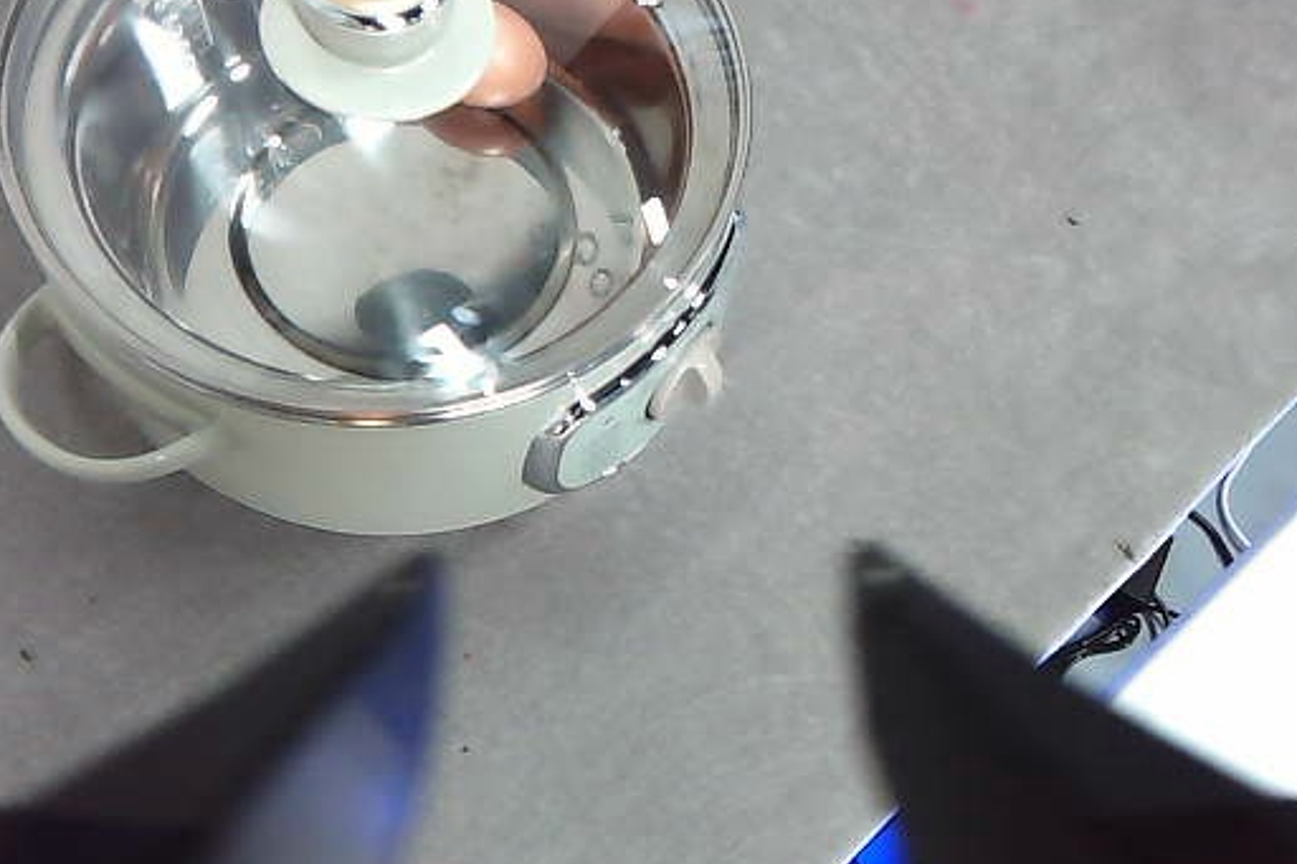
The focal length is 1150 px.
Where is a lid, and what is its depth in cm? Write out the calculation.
Location: (368, 115)
Edges: (0, 51), (739, 174)
Size in the image = √((739 - 0)² + (174 - 51)²) = 749 px
Physical size ≈ 23.9 cm
Depth = focal length · physical size / size in the image = 1150 · 23.9 / 749 = 36.7 cm
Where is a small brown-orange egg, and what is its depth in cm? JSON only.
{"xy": [515, 69], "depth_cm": 41.8}
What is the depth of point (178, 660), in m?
0.43
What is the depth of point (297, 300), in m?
0.47
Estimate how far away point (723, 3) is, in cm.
42.1
